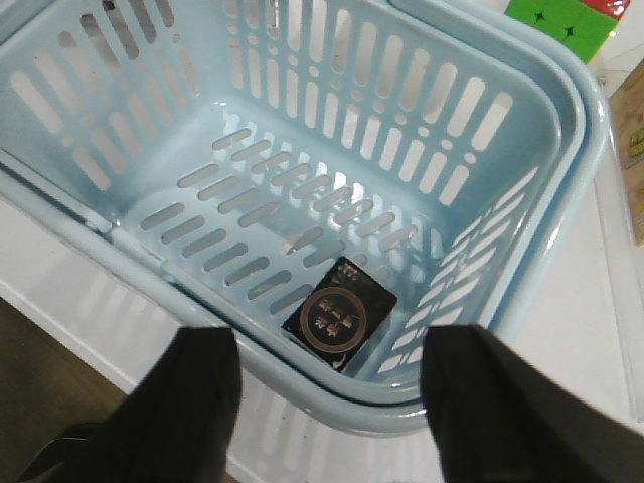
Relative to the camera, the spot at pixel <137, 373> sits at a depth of 0.376 m.
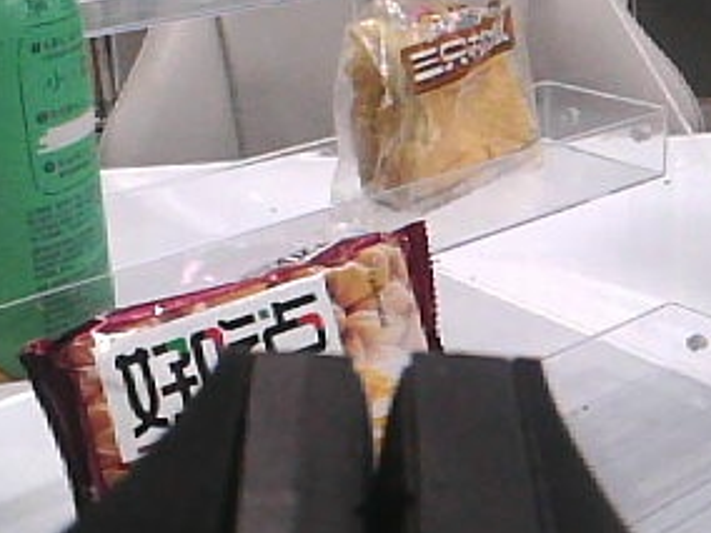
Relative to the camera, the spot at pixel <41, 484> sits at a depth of 0.531 m.
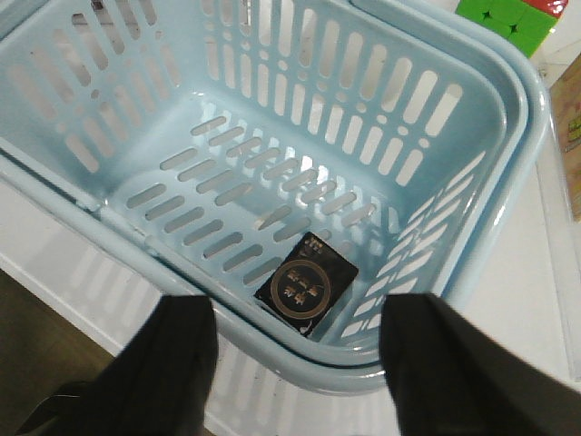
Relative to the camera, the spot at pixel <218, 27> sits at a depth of 0.386 m.
